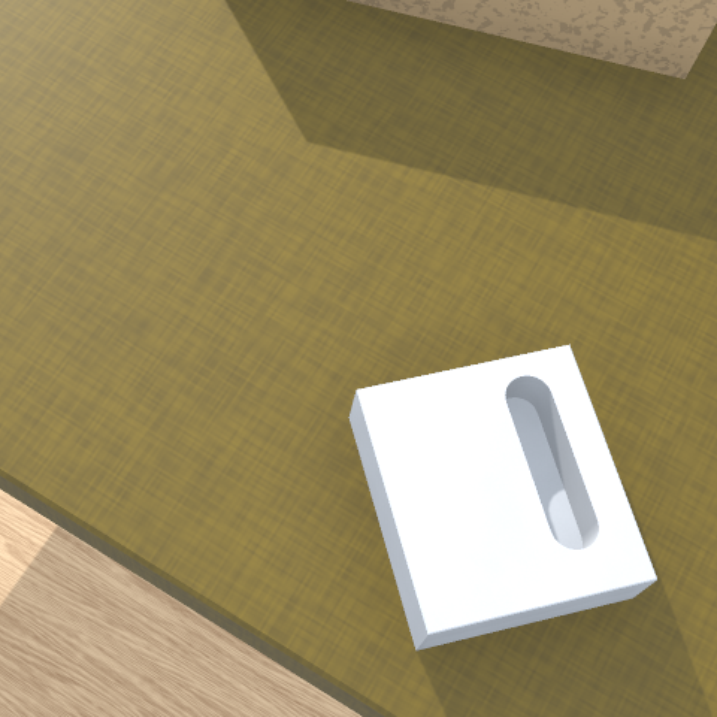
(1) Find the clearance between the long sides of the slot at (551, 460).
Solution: 2 cm
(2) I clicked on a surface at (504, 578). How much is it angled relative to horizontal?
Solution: 0 degrees
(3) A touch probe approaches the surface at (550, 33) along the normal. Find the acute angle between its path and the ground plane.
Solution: 0 degrees
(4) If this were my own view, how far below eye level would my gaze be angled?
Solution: 65 degrees
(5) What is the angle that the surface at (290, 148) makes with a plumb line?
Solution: 90 degrees
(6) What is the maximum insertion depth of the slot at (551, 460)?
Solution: 2 cm
